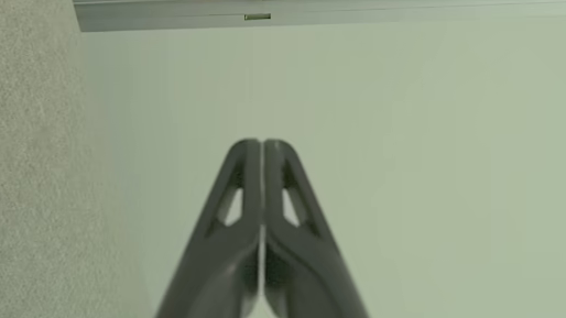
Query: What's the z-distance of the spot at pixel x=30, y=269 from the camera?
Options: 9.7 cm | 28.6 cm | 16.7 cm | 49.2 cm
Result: 28.6 cm
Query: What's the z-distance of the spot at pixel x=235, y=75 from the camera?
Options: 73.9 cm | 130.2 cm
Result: 73.9 cm
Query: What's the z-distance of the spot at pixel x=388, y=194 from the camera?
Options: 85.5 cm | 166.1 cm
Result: 85.5 cm
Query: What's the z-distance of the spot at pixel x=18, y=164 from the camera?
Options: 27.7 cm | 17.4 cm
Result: 27.7 cm
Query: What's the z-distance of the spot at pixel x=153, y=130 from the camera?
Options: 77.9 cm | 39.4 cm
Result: 77.9 cm
